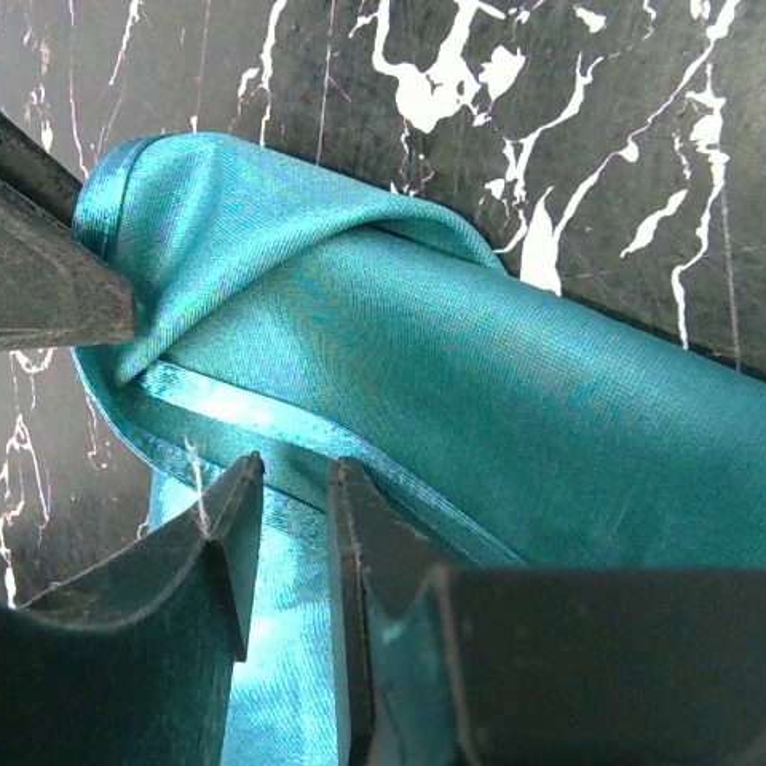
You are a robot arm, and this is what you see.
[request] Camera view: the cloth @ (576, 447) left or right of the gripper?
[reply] The answer is right.
